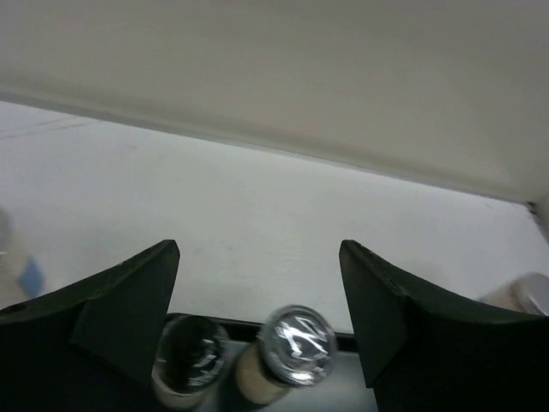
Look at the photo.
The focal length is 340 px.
What is the distance that the fingertips are from the silver-capped jar at (290,356)? Answer in m.
Answer:
About 0.15 meters
hmm, the black tray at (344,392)... left of my hand or right?
Answer:
Right
